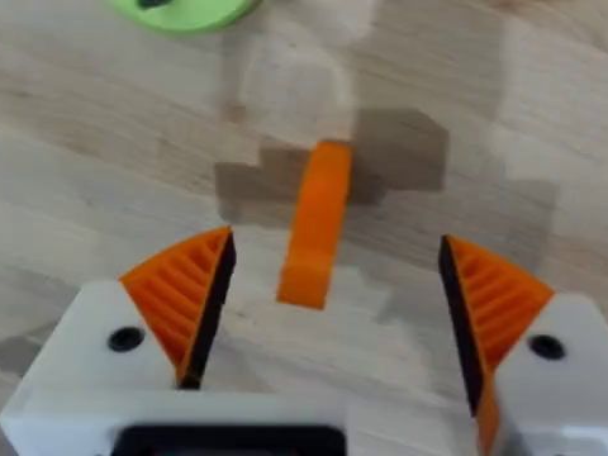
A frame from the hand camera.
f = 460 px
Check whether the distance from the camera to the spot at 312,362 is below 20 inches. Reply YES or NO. YES.
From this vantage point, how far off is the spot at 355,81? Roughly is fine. 9 inches.
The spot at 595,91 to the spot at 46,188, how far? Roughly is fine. 12 inches.
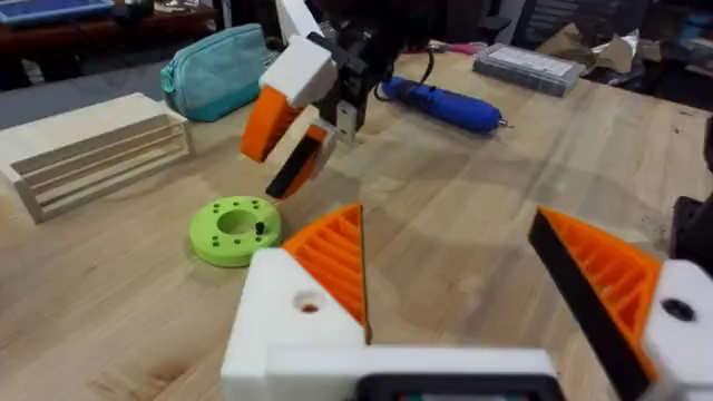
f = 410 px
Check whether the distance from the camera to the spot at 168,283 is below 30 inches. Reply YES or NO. YES.
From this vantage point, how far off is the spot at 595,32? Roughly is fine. 56 inches.
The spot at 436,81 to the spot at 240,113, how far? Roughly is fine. 15 inches.
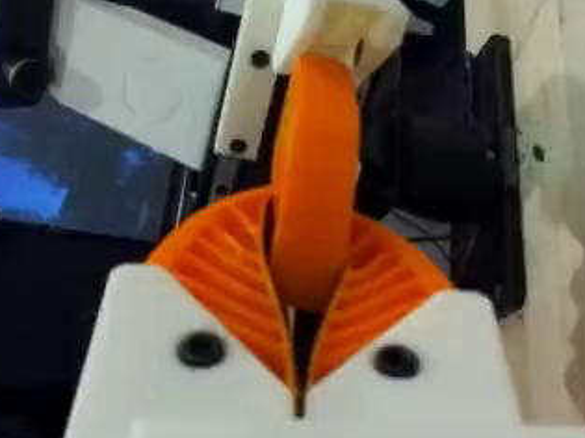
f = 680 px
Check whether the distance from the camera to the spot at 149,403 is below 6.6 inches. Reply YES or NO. YES.
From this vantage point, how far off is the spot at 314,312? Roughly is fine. 7 inches.
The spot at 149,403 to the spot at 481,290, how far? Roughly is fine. 13 inches.
